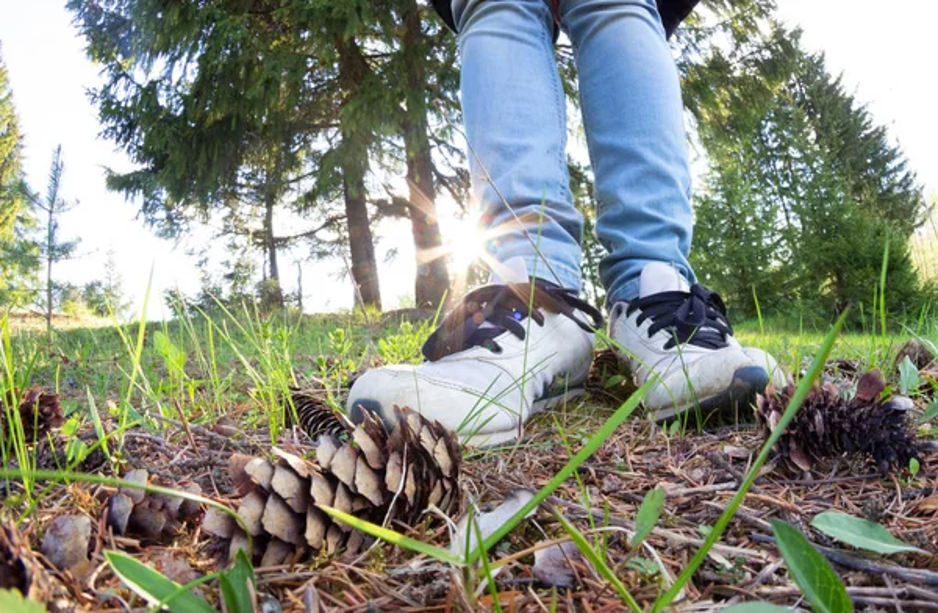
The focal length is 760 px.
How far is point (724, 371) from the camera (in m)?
0.450
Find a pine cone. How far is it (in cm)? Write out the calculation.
Pixel: (341, 483)
Edges: (204, 527), (457, 446)
Size in pixels = sqrt((457 - 204)^2 + (527 - 446)^2) = 266 px
True size ≈ 10.7 cm
Depth = focal length * true size / size in pixels = 760 * 10.7 / 266 = 30.6 cm
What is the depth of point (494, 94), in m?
0.564
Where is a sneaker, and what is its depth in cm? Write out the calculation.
Pixel: (491, 362)
Edges: (354, 418), (601, 318)
Size in pixels = sqrt((601 - 354)^2 + (418 - 318)^2) = 266 px
True size ≈ 16.8 cm
Depth = focal length * true size / size in pixels = 760 * 16.8 / 266 = 48.0 cm
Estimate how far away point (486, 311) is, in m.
0.500
